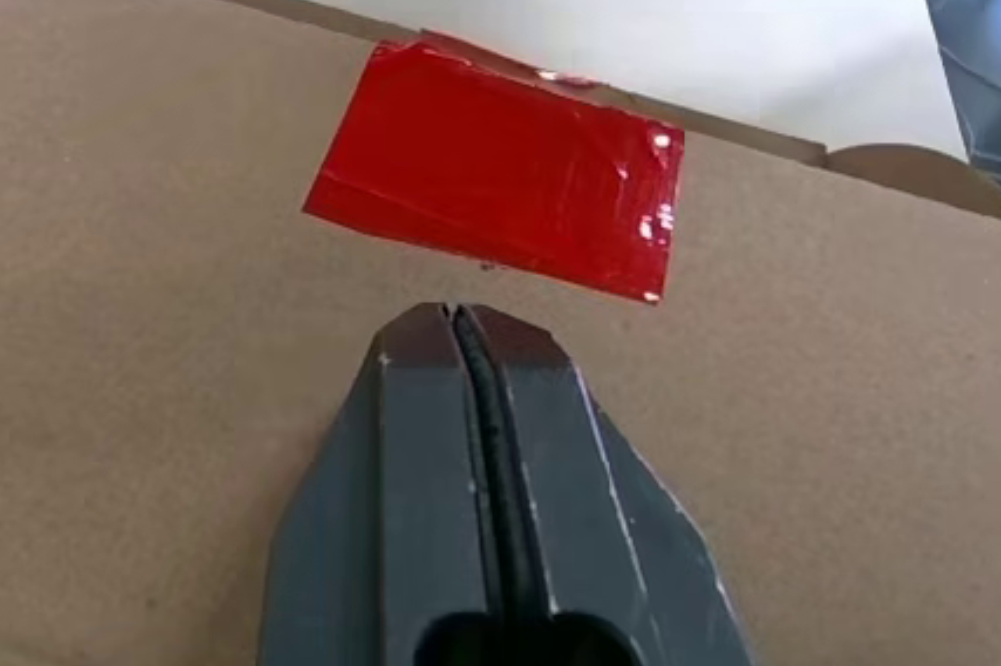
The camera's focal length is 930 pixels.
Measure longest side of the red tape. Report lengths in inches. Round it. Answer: Approximately 2 inches
